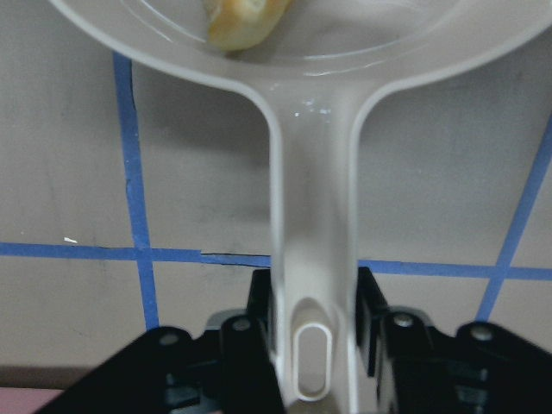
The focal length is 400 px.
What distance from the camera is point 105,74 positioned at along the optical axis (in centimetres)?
20.8

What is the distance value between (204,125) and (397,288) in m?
0.162

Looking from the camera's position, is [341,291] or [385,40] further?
[385,40]

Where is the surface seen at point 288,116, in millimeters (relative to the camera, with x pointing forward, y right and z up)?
(158, 2, 34)

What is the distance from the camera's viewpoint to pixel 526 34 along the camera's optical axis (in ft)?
0.502

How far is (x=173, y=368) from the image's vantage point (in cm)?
9.7

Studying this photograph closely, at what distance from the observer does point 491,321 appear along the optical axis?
0.289 metres

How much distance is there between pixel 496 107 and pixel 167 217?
0.198 meters

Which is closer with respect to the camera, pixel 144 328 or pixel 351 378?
pixel 351 378

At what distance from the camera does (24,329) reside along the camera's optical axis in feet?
0.909

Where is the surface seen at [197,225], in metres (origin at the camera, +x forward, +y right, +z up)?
(0.246, -0.052, -0.012)

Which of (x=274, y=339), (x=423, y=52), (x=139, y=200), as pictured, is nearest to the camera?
(x=274, y=339)

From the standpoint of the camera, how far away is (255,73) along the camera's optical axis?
17.3 cm

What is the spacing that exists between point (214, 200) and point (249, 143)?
0.041m

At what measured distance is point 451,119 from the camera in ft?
0.730

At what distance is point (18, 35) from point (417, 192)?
22.8cm

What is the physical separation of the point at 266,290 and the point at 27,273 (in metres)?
0.200

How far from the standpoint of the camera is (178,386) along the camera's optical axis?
0.099 metres

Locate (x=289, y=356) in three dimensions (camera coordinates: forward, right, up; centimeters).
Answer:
(15.1, 0.2, -5.7)

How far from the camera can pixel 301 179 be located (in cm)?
15.8

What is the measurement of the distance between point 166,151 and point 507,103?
0.623 feet

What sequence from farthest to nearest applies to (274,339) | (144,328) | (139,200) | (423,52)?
(144,328), (139,200), (423,52), (274,339)

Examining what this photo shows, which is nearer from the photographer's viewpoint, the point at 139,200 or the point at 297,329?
the point at 297,329
